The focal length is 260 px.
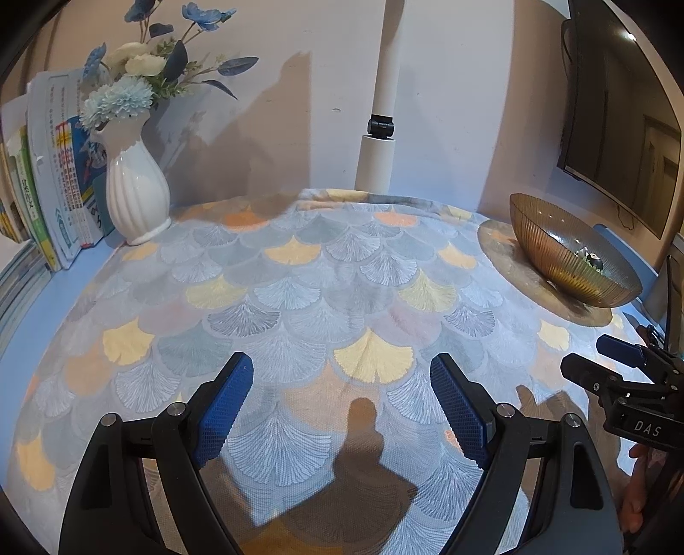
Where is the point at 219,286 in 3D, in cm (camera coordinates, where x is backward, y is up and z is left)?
(-21.5, -0.1, 10.5)

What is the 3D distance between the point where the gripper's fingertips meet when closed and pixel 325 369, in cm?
3.9

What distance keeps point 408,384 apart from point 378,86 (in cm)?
32.6

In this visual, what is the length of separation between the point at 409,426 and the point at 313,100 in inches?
16.32

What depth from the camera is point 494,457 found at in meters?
0.049

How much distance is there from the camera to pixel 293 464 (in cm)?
11.3

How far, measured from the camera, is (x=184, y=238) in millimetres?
272

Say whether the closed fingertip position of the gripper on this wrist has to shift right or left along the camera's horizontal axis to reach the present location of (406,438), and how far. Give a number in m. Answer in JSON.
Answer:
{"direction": "right", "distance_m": 0.039}

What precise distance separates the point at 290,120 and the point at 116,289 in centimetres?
32.9

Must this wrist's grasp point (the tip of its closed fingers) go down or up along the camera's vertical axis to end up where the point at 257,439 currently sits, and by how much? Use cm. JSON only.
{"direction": "down", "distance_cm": 4.9}

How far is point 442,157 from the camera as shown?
39.2cm

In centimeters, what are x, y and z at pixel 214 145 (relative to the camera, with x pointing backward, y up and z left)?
(-34.6, 22.6, 20.0)

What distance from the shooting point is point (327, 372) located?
0.162m

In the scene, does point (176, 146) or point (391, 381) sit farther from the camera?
point (176, 146)

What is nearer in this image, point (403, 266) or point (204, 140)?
point (403, 266)

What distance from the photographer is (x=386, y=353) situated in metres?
0.179

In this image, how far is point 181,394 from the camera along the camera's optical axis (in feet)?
0.432

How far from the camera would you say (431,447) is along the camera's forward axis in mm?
125

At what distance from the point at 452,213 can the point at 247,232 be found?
297mm

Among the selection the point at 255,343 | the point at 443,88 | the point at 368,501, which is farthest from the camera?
the point at 443,88

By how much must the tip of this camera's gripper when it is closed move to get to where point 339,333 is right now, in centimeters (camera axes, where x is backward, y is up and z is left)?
(-5.8, 0.0, -0.1)

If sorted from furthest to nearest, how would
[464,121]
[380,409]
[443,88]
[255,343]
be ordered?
[464,121], [443,88], [255,343], [380,409]

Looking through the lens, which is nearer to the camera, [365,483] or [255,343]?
[365,483]

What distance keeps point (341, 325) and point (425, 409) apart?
8.7cm

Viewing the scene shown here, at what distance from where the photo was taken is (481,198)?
1.459 ft

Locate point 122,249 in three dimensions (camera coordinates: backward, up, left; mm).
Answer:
(-252, 47, 280)

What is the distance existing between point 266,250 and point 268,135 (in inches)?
8.56
